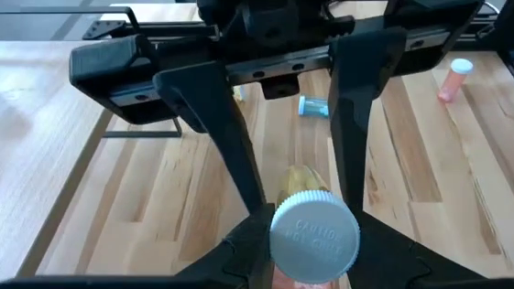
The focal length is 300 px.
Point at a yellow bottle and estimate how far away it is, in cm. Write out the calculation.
Pixel: (313, 240)
Edges: (271, 225), (357, 225)
Span in the image = 357 - 271 = 86 px
True span: about 2.4 cm
Distance from the camera = focal length * true span / span in the image = 300 * 2.4 / 86 = 8.4 cm
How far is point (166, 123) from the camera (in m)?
0.433
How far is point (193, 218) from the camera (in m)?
0.344
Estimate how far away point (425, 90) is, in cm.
46.3
